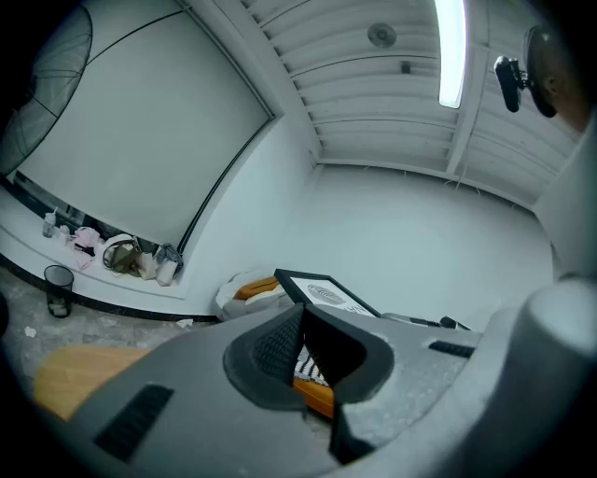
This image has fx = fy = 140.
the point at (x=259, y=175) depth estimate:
1.4 meters
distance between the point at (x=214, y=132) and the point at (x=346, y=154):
1.8 meters
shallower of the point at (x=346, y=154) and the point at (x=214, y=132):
the point at (x=214, y=132)
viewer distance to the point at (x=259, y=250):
1.7 meters
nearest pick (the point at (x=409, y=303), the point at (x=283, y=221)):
the point at (x=409, y=303)
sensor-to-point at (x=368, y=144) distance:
1.6 meters
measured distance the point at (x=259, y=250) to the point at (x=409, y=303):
1.7 meters
